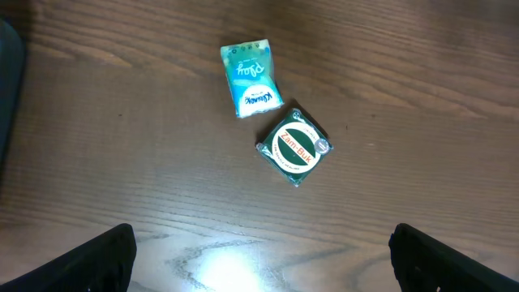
Query: Does a 9 cm opening suffice to grasp the green Zam-Buk tin across its width? True or false?
Result: true
Query: Can you estimate how wide the teal tissue pack at [247, 56] actually is? I need it in cm.
Result: 4.9 cm
Query: Estimate the camera's range to the green Zam-Buk tin. I need it in cm.
Result: 29.1 cm
